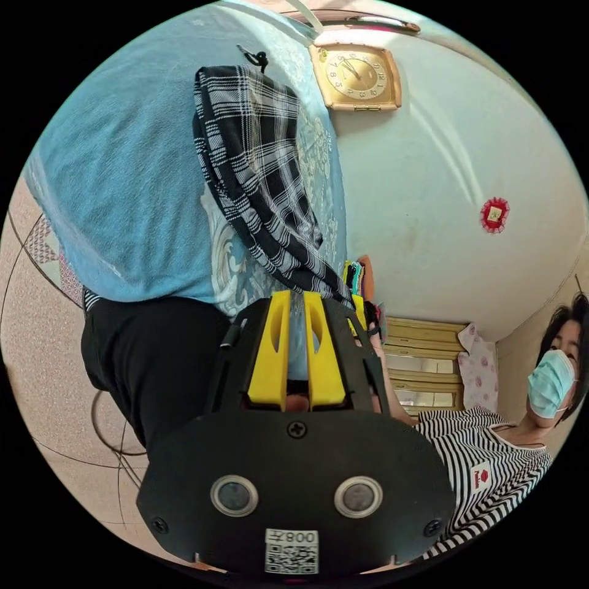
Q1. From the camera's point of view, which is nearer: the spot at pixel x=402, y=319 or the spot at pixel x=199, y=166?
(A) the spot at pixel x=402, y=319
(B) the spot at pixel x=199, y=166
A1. B

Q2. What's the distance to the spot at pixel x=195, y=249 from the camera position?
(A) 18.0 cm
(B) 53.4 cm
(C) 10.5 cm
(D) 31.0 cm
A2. A

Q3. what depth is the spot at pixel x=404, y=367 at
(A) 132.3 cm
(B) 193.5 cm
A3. B

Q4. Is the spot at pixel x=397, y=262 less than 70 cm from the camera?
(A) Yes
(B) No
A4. B

